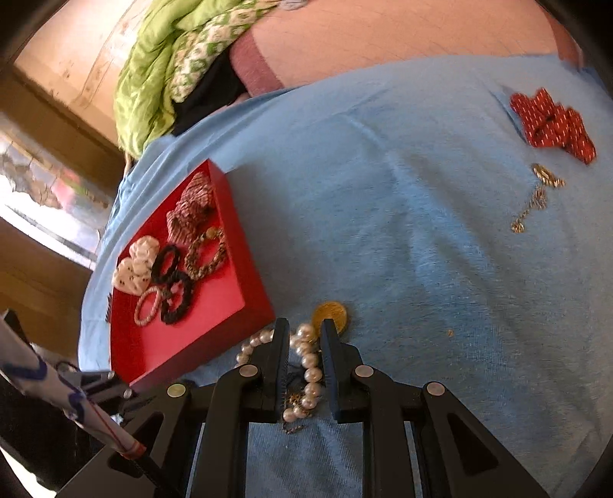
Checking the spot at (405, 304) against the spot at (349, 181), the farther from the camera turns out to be the spot at (349, 181).
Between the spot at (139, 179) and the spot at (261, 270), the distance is 60.4 cm.
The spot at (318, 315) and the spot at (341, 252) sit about 4.8 cm from each other.
